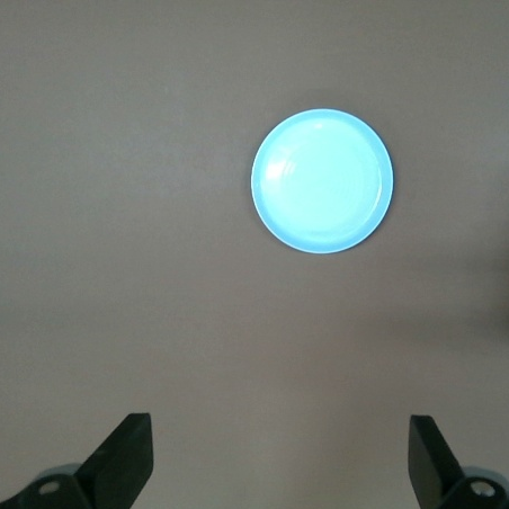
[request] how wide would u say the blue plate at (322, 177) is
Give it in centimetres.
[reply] Approx. 18.3 centimetres.
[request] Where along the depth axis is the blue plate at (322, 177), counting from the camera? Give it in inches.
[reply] Approx. 22.9 inches.
